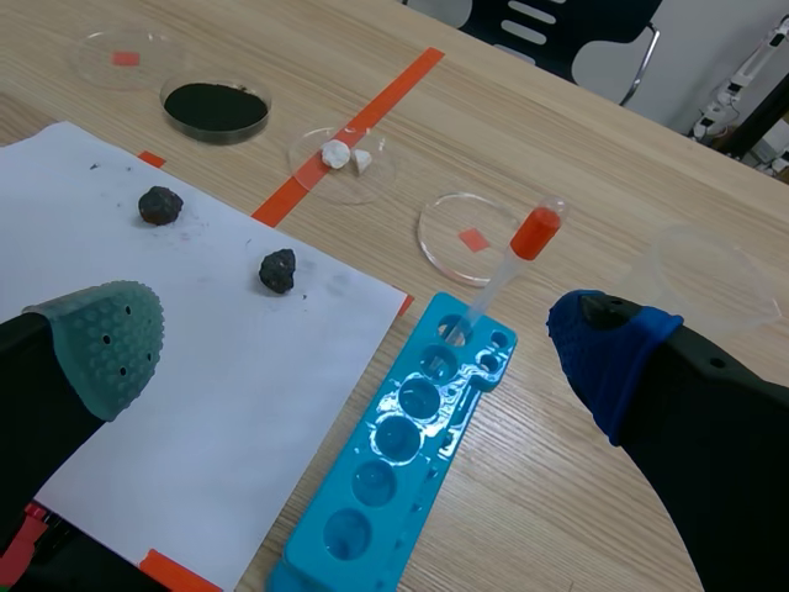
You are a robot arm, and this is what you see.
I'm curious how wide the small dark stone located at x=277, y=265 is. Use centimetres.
Somewhere near 2.1 cm.
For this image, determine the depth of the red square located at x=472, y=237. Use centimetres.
Roughly 38.0 cm from the viewpoint.
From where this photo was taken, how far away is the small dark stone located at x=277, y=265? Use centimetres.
It's roughly 30.6 cm from the lens.
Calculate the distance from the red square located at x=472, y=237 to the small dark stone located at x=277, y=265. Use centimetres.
Looks like 15.5 cm.
